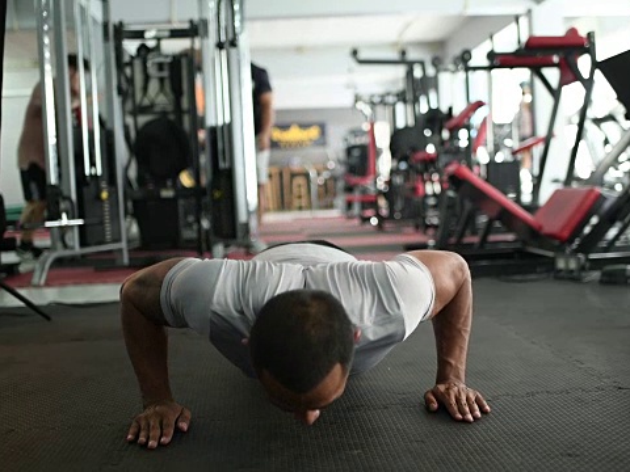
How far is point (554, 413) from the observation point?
5.44 feet

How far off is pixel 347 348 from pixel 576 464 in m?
0.52

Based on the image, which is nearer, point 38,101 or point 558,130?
point 38,101

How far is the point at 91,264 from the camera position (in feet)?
17.8

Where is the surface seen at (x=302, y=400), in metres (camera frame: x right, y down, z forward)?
(-0.02, 0.25, 1.15)

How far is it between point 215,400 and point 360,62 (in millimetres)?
5285

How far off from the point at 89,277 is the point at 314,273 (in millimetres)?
3576

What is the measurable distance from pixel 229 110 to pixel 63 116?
1030 millimetres

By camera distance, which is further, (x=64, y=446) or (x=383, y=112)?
(x=383, y=112)

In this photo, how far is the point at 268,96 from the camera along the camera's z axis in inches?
248

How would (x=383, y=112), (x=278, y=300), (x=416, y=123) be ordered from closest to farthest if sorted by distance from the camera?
(x=278, y=300)
(x=416, y=123)
(x=383, y=112)

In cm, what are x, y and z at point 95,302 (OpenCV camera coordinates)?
(-105, 32, 368)

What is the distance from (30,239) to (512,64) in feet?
12.6

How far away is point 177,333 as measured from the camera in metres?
2.85

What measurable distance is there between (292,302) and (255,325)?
71 mm

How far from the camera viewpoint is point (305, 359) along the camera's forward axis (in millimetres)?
1113

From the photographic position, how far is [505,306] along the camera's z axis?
125 inches

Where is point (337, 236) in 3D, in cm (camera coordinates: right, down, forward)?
(23, 1, 762)

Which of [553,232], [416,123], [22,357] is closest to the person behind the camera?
[22,357]

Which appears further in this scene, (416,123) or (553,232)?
(416,123)

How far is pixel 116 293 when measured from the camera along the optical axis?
3.95m

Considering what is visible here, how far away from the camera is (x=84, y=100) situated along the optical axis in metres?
4.73

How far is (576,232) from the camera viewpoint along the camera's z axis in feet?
12.5
